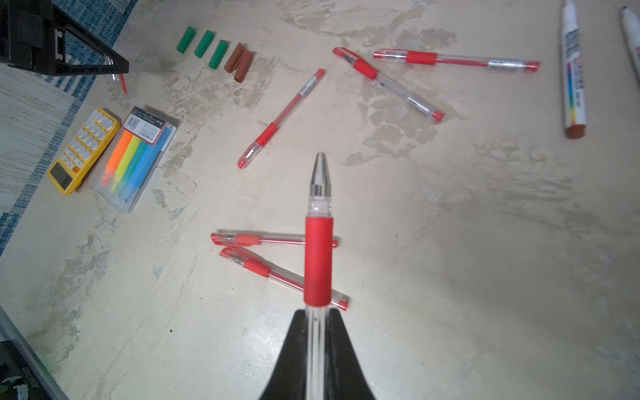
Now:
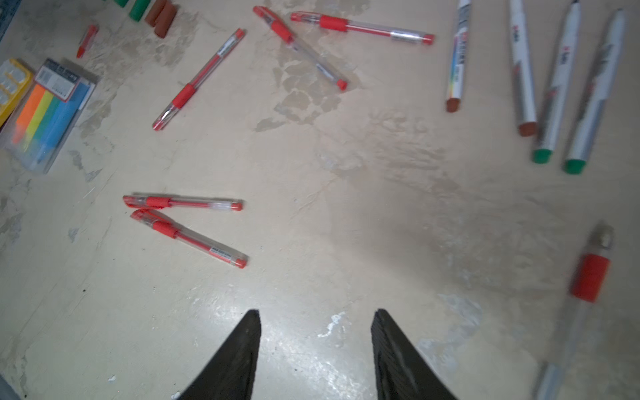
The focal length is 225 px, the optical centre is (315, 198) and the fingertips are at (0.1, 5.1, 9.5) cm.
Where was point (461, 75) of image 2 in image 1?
[583, 100]
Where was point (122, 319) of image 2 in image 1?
[212, 363]
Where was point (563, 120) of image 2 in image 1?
out of view
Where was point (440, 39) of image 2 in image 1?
[544, 66]
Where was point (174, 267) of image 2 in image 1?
[266, 308]
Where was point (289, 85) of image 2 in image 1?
[376, 119]
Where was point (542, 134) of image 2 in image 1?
out of view
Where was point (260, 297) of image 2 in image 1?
[369, 343]
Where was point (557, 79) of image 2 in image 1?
out of view
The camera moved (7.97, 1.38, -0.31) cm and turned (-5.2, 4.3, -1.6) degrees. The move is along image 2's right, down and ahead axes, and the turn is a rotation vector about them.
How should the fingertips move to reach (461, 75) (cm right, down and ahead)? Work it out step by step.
Same point in image 1: (583, 100)
Lens distortion: small
Without the rotation = (583, 100) rotated by (5.2, -4.3, 1.6) degrees = (558, 91)
Disparity in x = 558 − 461 = 97 px
Pixels from centre = 558 − 315 = 243 px
Depth = (focal length × move right − pixels from centre × move ahead) / disparity = (225 × 7.97 − 243 × (-0.31)) / 97 = (1793.25 − (-75.33)) / 97 = 1868.58 / 97 = 19.3 cm
Right of the camera ≈ 12.5 cm
Down from the camera ≈ -9.8 cm
Offset = (right, down, depth) − fingertips = (12.5, -9.8, 19.3) − (0.1, 5.1, 9.5) = (12.4, -14.9, 9.8) cm
Between the fingers? no
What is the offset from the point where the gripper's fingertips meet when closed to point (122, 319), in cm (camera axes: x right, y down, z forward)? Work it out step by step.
Same point in image 1: (212, 363)
Lens distortion: small
Without the rotation = (212, 363) rotated by (5.2, -4.3, 1.6) degrees = (194, 336)
Disparity in x = 194 − 122 = 72 px
Pixels from centre = 194 − 315 = -121 px
Depth = (focal length × move right − pixels from centre × move ahead) / disparity = (225 × 7.97 − (-121) × (-0.31)) / 72 = (1793.25 − 37.51) / 72 = 1755.74 / 72 = 24.4 cm
Right of the camera ≈ -21.1 cm
Down from the camera ≈ 12.4 cm
Offset = (right, down, depth) − fingertips = (-21.1, 12.4, 24.4) − (0.1, 5.1, 9.5) = (-21.2, 7.3, 14.9) cm
Between the fingers? no
